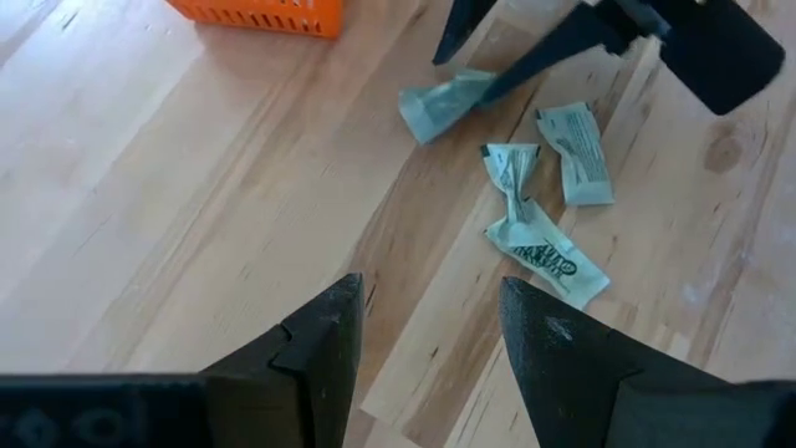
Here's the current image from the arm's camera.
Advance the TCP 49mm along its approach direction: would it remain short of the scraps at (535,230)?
yes
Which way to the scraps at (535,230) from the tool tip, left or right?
right
